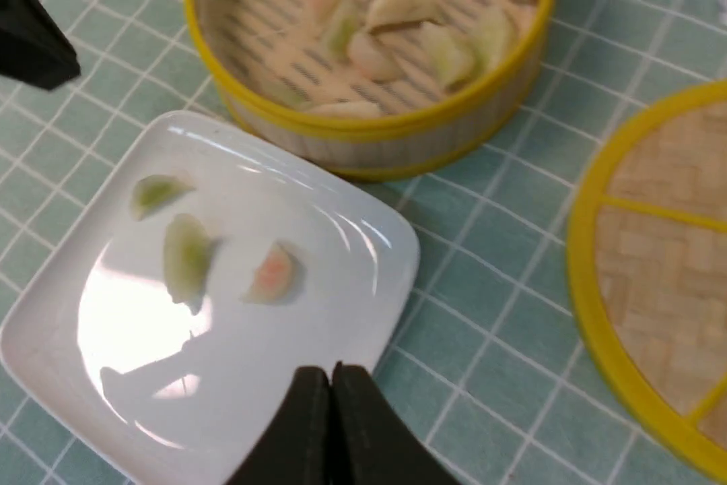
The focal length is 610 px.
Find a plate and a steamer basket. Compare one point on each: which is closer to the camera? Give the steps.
Plate: at (157, 374), depth ≈ 41.5 cm
Steamer basket: at (256, 42), depth ≈ 46.6 cm
Comparison: 41.5 < 46.6
Closer: plate
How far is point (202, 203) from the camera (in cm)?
45.2
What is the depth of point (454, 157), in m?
0.426
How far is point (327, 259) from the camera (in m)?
0.419
